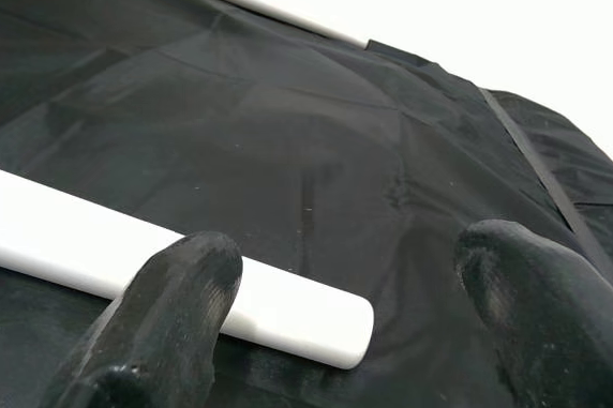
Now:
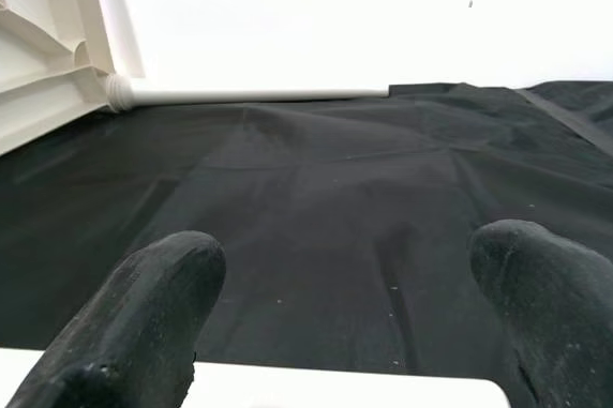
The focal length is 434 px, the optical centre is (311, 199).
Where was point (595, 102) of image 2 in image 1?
[538, 125]
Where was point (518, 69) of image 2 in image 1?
[488, 68]
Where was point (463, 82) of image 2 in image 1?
[436, 63]
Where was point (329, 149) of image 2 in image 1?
[291, 74]
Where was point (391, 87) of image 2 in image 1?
[371, 42]
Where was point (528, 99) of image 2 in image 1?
[487, 99]
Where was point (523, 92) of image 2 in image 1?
[484, 92]
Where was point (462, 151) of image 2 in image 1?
[411, 120]
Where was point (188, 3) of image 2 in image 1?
out of view
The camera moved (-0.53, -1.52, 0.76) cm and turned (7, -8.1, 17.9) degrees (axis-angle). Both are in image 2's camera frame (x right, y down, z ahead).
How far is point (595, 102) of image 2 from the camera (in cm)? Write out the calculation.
In image 1: (538, 125)
Lens distortion: small
With the camera's turn undone = (538, 125) rotated by (-7, 8.1, -17.9) degrees = (586, 94)
Parallax in x = 586 - 595 = -9 px, too small to triangulate
Estimated depth: about 47.2 cm
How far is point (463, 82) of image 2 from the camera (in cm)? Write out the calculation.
In image 1: (436, 63)
Lens distortion: small
With the camera's turn undone = (436, 63) rotated by (-7, 8.1, -17.9) degrees = (458, 73)
Parallax in y = 73 - 82 = -9 px, too small to triangulate
Estimated depth: about 58.6 cm
